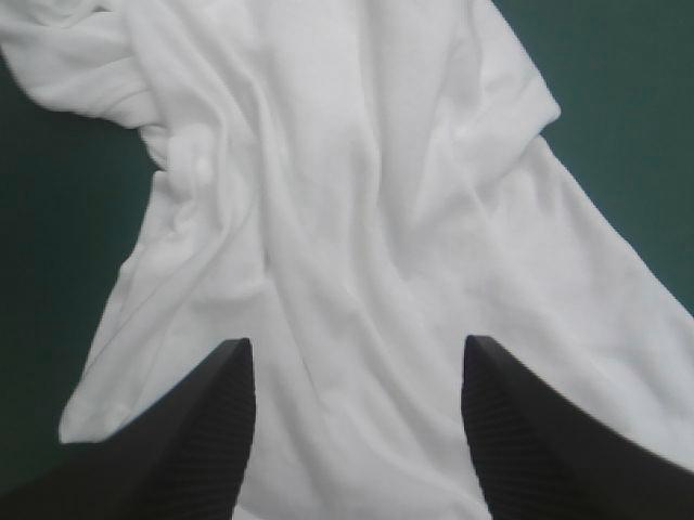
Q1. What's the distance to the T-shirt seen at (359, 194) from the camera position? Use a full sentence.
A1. The depth of the T-shirt seen at (359, 194) is 0.263 m.

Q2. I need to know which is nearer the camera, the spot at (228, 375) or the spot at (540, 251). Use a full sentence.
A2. The spot at (228, 375) and the spot at (540, 251) differ in depth, and the closer of them is the spot at (228, 375).

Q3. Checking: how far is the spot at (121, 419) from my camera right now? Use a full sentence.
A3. The spot at (121, 419) lies at roughly 0.258 m from the camera.

